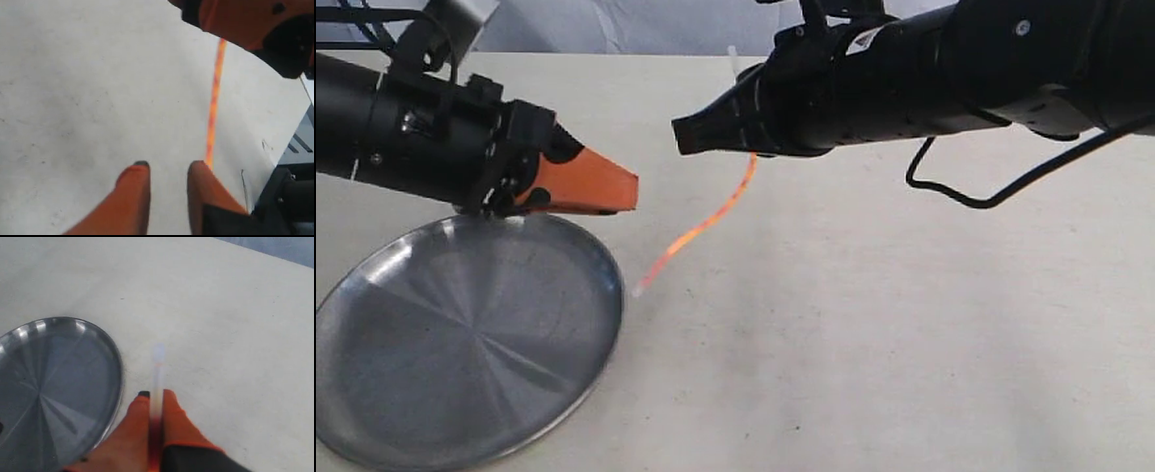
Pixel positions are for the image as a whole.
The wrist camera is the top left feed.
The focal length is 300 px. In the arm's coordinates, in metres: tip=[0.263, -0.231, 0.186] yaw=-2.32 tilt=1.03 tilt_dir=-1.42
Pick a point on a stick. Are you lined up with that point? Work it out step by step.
Stick: at (215, 93)
Spot straight below the gripper: (12, 201)
Error right in the image ≈ 0.248 m
Error up in the image ≈ 0.159 m
Image right, in the arm's axes = (cos(yaw), sin(yaw)) = (cos(-2.32), sin(-2.32)) = (-0.681, -0.732)
Image up, in the arm's axes = (-sin(yaw), cos(yaw)) = (0.732, -0.681)
Move = error right × image right + error up × image up = 0.248 × (-0.681, -0.732) + 0.159 × (0.732, -0.681) = (-0.053, -0.290) m
New position = tip + move = (0.263, -0.231) + (-0.053, -0.290) = (0.210, -0.521) m
Distance to move = √((-0.053)² + (-0.290)²) = 0.295 m
Lined up (within 0.02 m)? 0.295 ≥ 0.02, so no
